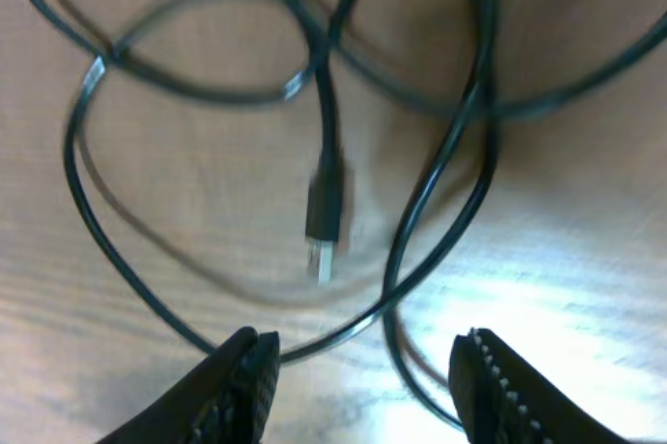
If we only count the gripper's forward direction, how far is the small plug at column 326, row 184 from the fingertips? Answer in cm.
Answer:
7 cm.
